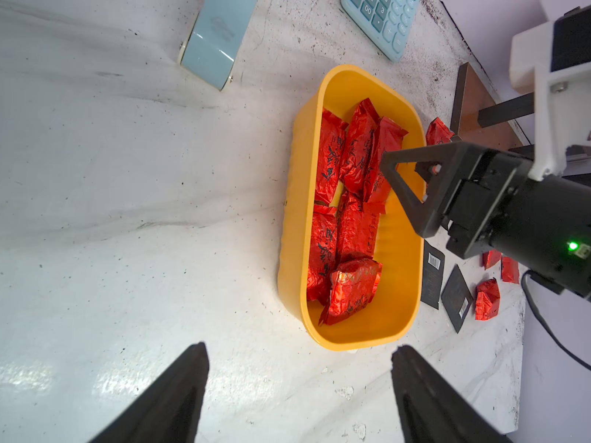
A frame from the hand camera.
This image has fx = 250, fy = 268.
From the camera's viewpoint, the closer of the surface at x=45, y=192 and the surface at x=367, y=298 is the surface at x=45, y=192.
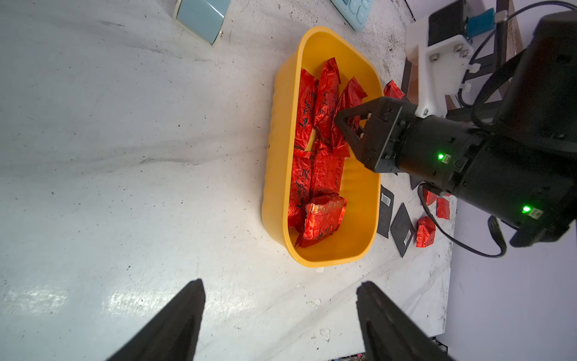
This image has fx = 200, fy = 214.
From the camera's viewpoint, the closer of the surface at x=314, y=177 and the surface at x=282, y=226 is the surface at x=282, y=226.
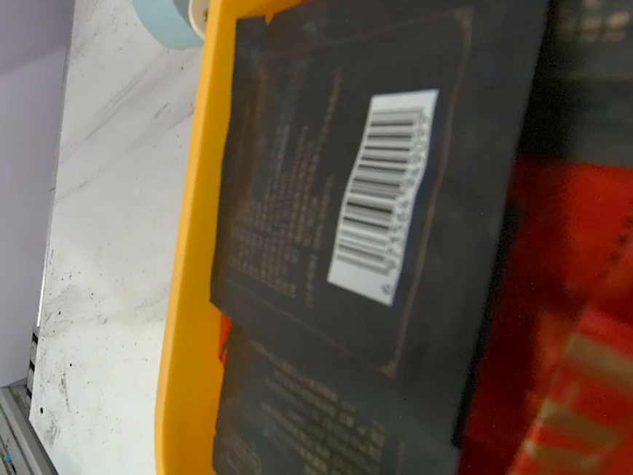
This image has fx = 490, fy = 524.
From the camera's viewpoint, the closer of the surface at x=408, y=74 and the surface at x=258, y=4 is the surface at x=408, y=74.
